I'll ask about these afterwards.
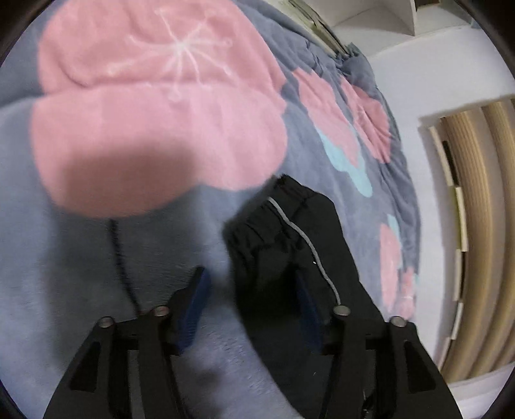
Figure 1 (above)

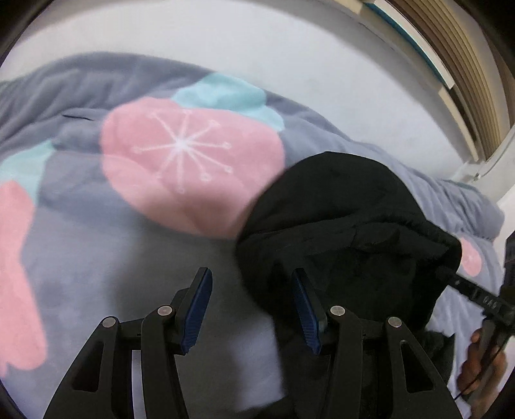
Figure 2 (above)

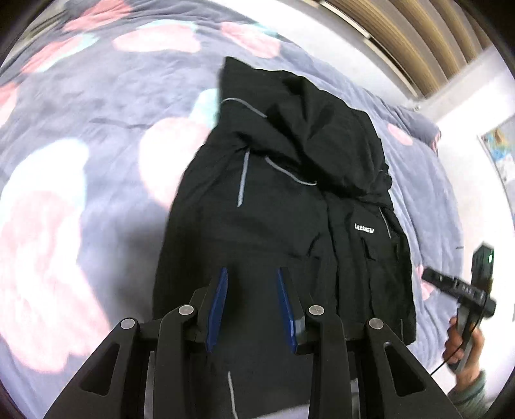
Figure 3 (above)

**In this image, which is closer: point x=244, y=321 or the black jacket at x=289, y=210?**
point x=244, y=321

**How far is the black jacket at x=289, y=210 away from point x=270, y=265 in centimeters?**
8 cm

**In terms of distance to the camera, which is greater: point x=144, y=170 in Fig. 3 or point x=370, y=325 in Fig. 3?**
point x=144, y=170 in Fig. 3

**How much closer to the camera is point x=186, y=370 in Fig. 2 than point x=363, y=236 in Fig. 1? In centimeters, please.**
18 cm

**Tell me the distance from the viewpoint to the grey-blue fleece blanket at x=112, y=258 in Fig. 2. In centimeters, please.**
11 cm

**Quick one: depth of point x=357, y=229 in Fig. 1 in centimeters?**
27 cm

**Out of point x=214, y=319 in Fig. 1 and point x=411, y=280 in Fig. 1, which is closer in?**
point x=214, y=319 in Fig. 1

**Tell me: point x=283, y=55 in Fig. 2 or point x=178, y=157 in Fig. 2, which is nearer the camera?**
point x=178, y=157 in Fig. 2

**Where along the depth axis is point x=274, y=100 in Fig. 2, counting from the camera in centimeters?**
25 cm

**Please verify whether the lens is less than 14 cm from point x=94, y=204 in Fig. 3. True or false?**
false

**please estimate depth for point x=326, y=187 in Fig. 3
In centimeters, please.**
32 cm

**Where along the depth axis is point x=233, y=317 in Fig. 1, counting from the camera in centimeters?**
12 cm

